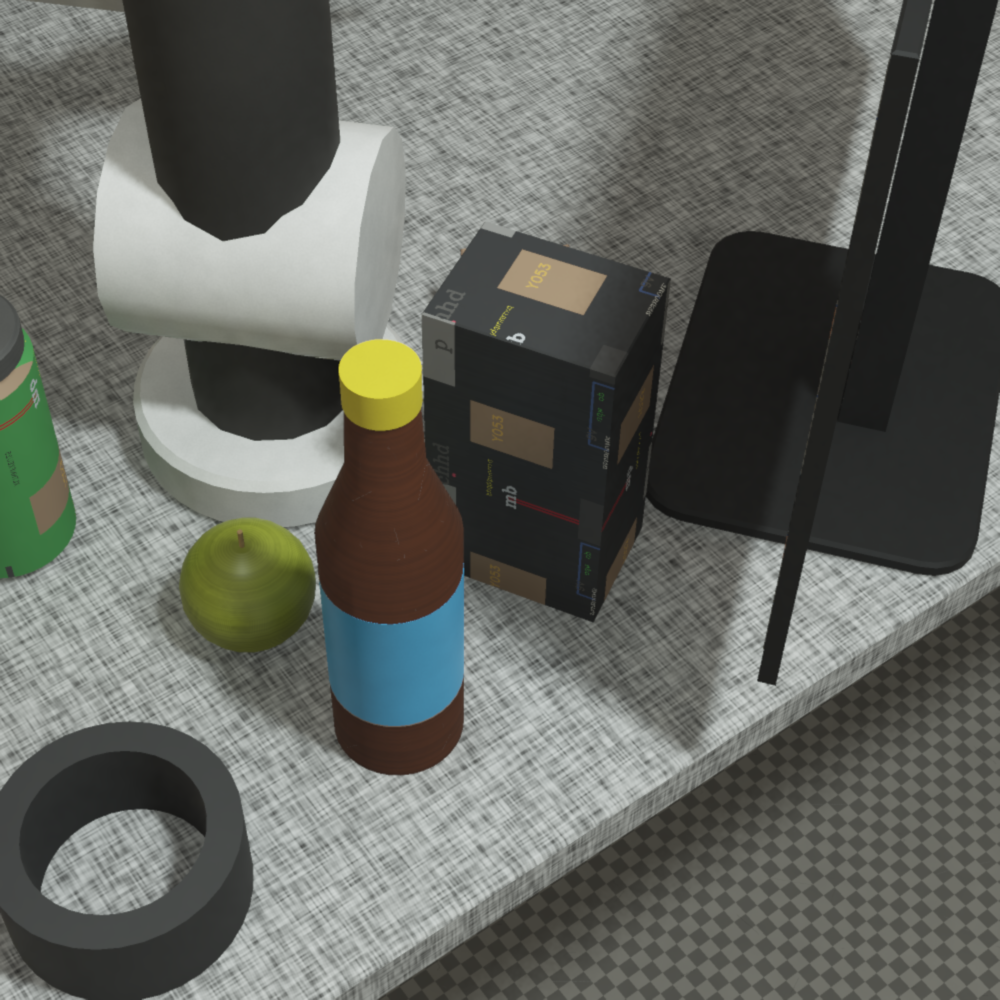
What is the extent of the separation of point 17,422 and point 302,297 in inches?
5.52

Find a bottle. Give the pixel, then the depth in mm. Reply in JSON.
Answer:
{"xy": [391, 574], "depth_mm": 704}

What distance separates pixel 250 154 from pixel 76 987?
35.0 cm

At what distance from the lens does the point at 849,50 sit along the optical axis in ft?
3.831

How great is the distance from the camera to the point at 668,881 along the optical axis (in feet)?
5.235

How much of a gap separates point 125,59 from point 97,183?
0.122 m

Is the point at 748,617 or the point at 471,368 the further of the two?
the point at 748,617

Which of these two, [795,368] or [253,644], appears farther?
[795,368]

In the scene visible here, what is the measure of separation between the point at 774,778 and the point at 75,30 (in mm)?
916

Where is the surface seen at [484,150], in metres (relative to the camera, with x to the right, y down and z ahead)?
(-0.009, -0.213, 1.097)

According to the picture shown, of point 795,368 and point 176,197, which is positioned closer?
point 176,197

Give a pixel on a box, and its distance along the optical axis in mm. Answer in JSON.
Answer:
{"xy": [544, 411], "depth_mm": 772}

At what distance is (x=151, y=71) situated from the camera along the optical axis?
73.5 cm

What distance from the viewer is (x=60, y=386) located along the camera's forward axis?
0.965m

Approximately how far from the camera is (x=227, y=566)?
2.678 ft

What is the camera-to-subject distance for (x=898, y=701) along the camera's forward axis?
5.650 feet

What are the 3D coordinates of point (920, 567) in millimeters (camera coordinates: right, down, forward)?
(206, 33, 884)

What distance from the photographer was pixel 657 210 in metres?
1.064

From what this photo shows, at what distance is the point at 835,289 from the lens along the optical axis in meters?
1.008
